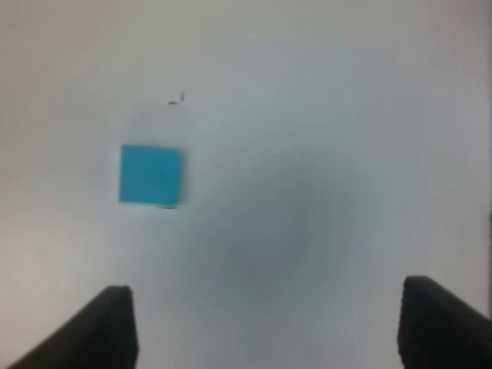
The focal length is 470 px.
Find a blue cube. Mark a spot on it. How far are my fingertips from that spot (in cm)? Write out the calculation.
Where the fingertips would meet: pixel (257, 301), depth ≈ 12.0 cm
Blue cube: pixel (150, 174), depth ≈ 32.8 cm
Forward = object depth - fingertip depth = 32.8 - 12.0 = 20.8 cm
Right of the fingertips ≈ -7.1 cm
Down from the fingertips ≈ -3.7 cm
Total distance = √(forward² + right² + down²) = √(20.8² + (-7.1)² + (-3.7)²) = 22.3 cm
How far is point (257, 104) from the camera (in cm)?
39.8
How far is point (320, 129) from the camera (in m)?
0.408
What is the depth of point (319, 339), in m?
0.386
